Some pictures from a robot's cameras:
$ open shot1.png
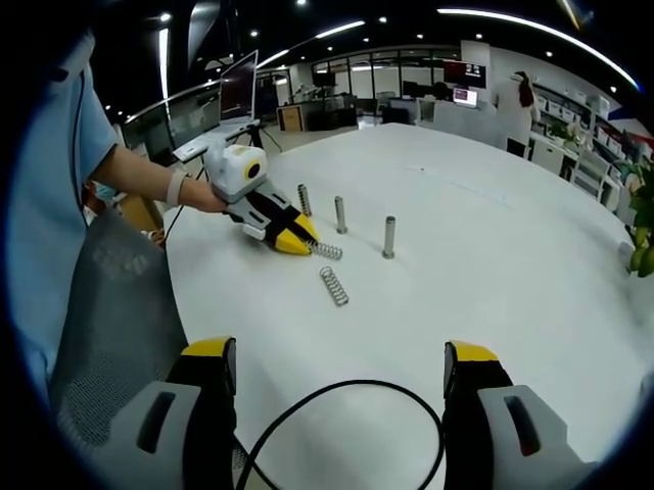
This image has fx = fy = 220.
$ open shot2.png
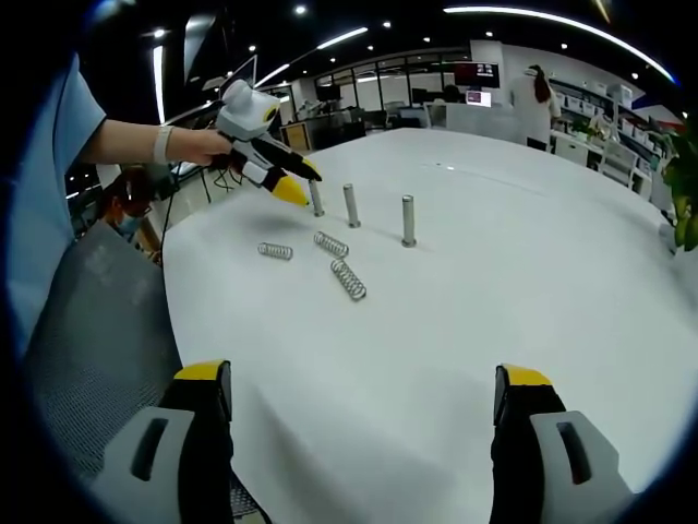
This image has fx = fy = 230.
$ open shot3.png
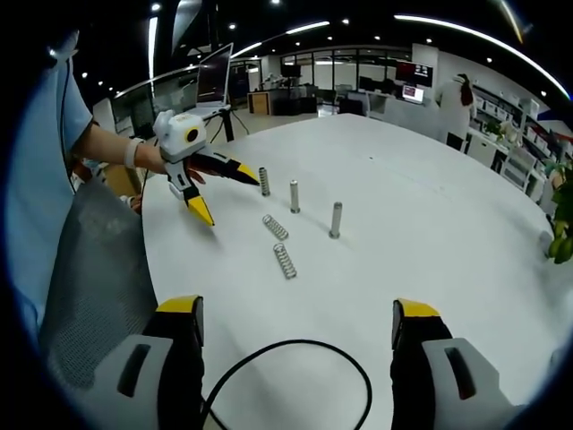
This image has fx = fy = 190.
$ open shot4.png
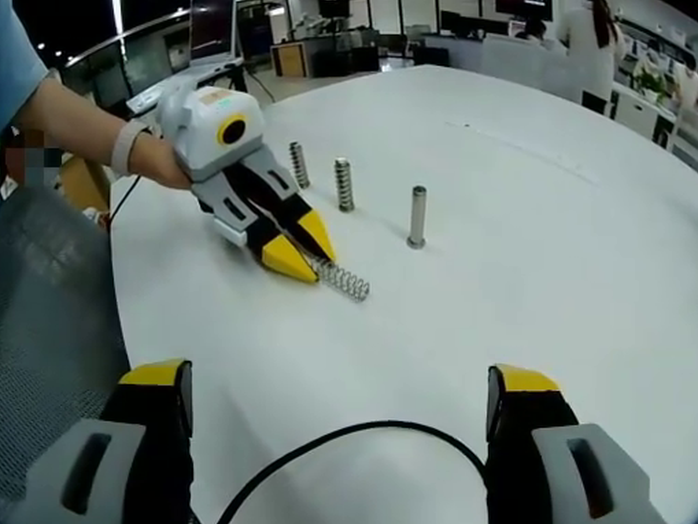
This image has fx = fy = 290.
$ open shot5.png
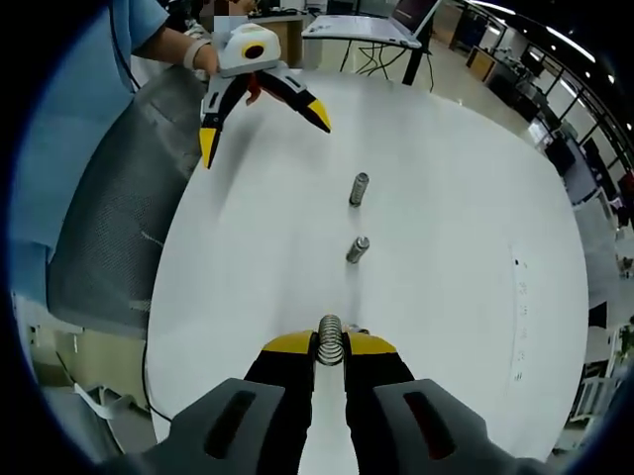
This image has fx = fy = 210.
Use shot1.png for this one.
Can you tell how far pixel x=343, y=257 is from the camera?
The distance from the camera to pixel x=343, y=257 is 287 millimeters.
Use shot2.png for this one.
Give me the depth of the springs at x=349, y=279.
The camera is separated from the springs at x=349, y=279 by 213 millimeters.
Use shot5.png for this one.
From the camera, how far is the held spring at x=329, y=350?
The camera is separated from the held spring at x=329, y=350 by 104 millimeters.
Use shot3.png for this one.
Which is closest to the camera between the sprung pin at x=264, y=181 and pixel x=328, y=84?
Between the sprung pin at x=264, y=181 and pixel x=328, y=84, the one more in the foreground is the sprung pin at x=264, y=181.
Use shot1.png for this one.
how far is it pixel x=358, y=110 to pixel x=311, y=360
From pixel x=358, y=110 to pixel x=311, y=360 it is 5713 millimeters.
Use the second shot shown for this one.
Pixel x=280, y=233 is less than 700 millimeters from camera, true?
yes
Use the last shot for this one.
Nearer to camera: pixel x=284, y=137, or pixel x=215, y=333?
Between pixel x=284, y=137 and pixel x=215, y=333, the one more in the foreground is pixel x=215, y=333.
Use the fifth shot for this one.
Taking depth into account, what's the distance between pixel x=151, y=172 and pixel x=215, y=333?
The distance from pixel x=151, y=172 to pixel x=215, y=333 is 263 millimeters.
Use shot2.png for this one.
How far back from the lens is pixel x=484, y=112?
The scene depth at pixel x=484, y=112 is 850 millimeters.
